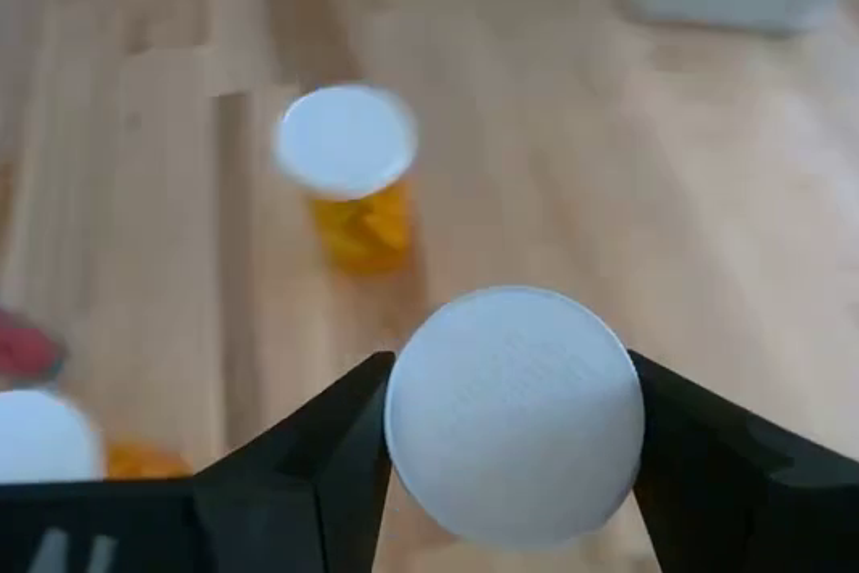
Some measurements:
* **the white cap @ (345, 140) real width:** 47mm
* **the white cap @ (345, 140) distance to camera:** 177mm
